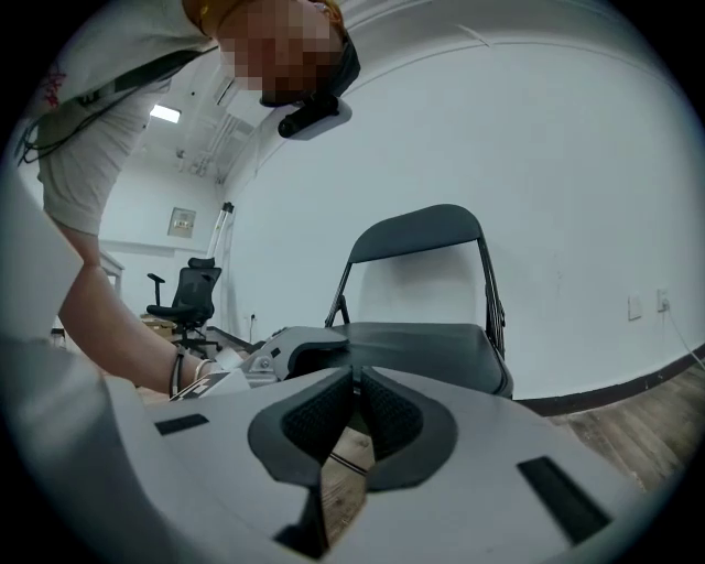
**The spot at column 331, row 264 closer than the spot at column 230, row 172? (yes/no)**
yes

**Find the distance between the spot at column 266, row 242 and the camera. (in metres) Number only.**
1.25

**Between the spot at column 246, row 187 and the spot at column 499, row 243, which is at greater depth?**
spot at column 246, row 187

